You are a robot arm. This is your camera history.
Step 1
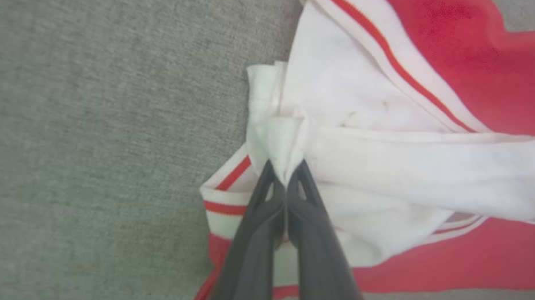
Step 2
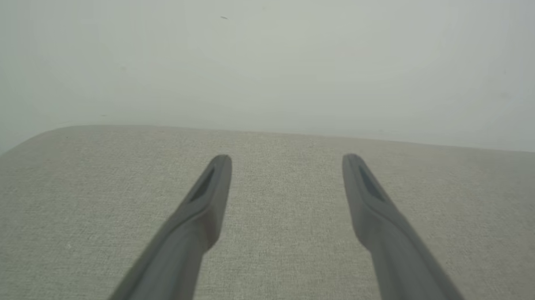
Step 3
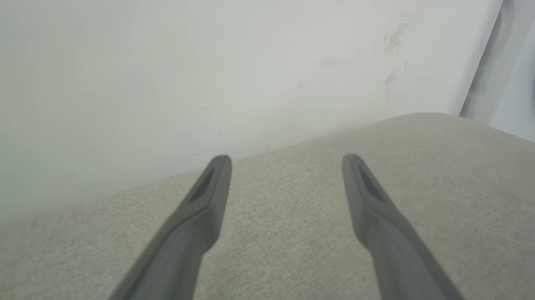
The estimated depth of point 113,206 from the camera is 247 millimetres.
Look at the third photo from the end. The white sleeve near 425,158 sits 112 millimetres from the camera.
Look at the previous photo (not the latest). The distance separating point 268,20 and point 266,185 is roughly 359 millimetres.
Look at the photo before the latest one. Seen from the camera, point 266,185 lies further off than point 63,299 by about 126 millimetres.
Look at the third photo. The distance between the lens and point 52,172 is 371 millimetres.
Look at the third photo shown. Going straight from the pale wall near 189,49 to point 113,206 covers 238 millimetres.
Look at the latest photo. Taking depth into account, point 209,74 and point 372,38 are 352 millimetres apart.
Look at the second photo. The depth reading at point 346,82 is 608 millimetres.
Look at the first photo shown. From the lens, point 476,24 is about 127 millimetres away.
